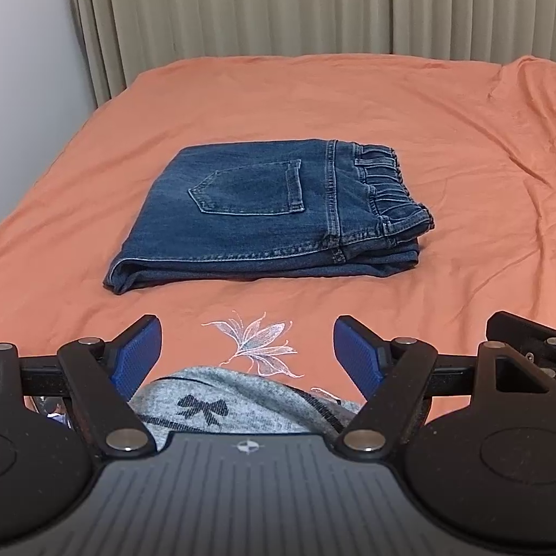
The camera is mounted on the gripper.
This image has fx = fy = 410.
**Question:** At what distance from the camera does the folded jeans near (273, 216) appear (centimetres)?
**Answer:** Looks like 50.8 centimetres.

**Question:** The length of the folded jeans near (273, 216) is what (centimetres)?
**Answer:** I'd say 38.0 centimetres.

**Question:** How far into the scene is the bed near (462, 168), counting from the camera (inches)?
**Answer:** I'd estimate 24.9 inches.

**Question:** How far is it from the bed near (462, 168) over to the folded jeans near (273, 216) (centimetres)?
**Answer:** Close to 37.8 centimetres.

